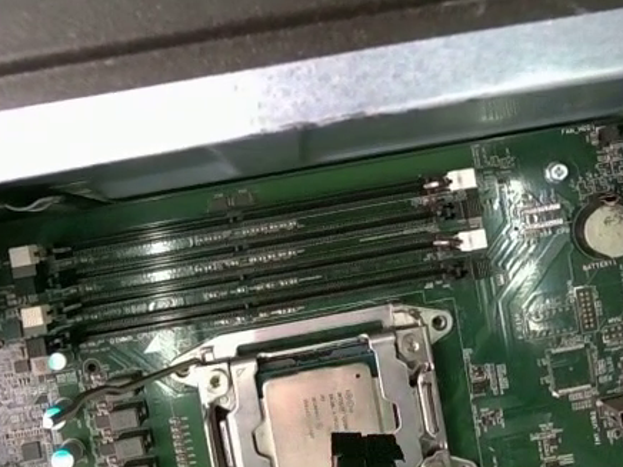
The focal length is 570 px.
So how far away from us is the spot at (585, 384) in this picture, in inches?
8.2 inches.
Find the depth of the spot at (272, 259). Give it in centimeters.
20.3 centimeters.
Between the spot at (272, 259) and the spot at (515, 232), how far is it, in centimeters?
8.9 centimeters.
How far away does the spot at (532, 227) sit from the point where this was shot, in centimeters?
20.6 centimeters.
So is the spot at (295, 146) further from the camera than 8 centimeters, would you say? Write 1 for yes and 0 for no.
1
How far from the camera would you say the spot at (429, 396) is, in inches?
7.9 inches.
